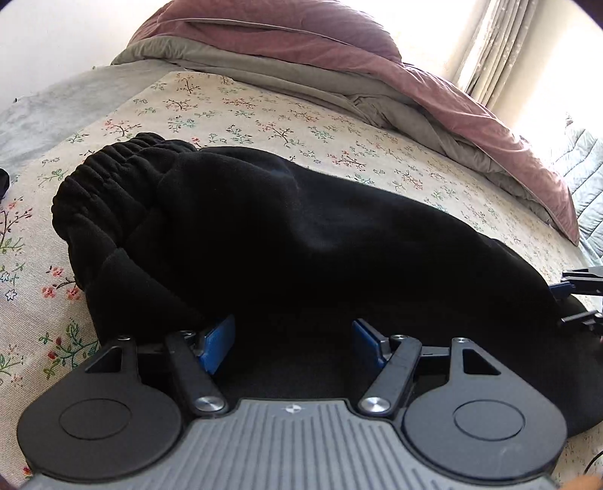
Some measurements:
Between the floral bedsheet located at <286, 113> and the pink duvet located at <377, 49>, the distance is 38.2 cm.
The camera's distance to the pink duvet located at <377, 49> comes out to 55.3 cm.
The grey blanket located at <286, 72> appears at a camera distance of 56.1 cm.
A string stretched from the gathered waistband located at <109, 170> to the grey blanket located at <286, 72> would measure 60.5 cm.
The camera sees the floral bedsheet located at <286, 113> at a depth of 44.2 cm.
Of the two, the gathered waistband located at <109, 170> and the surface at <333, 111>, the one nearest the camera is the gathered waistband located at <109, 170>.
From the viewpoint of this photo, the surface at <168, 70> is 50.5 cm away.
